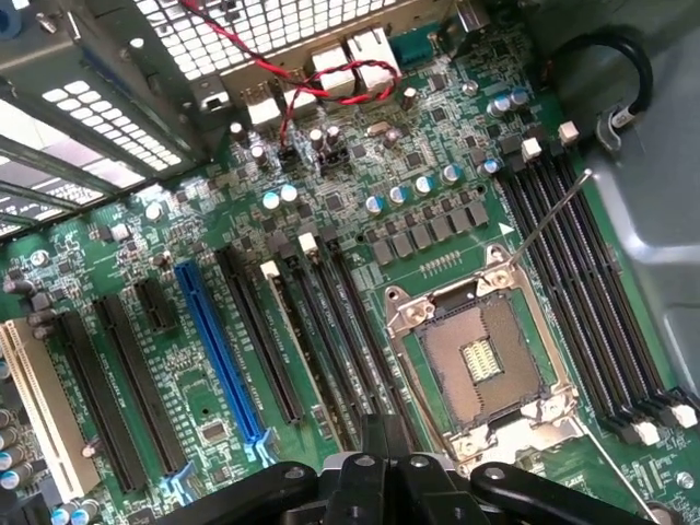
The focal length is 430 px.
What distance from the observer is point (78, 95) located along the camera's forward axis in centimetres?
12.3

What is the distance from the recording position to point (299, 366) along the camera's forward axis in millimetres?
212

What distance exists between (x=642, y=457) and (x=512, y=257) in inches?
4.94

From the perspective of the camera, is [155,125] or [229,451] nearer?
[155,125]

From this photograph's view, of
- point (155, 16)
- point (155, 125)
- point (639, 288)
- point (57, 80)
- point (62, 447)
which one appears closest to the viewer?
point (57, 80)

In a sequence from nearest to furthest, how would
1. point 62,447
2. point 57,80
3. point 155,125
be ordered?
point 57,80, point 155,125, point 62,447

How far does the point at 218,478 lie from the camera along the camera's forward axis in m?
0.208

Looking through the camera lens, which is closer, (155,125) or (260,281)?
(155,125)

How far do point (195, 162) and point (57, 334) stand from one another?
0.102m

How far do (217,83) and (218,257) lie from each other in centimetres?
7.6

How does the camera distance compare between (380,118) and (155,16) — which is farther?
(380,118)

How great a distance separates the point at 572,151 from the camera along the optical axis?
20.7 cm

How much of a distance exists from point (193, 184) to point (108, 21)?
0.092m

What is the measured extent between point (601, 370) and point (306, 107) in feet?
0.645

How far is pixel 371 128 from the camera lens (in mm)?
215

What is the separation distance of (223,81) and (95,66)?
75 mm

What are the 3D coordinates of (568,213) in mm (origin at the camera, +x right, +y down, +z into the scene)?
(111, -27, 216)

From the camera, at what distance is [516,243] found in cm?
22.0

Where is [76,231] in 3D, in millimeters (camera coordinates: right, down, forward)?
(-134, -18, 209)

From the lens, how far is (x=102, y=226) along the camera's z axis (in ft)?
0.682

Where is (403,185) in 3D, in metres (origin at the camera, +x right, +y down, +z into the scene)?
(0.027, -0.041, 0.217)

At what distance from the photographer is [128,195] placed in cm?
21.2

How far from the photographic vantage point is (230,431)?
21.0 centimetres
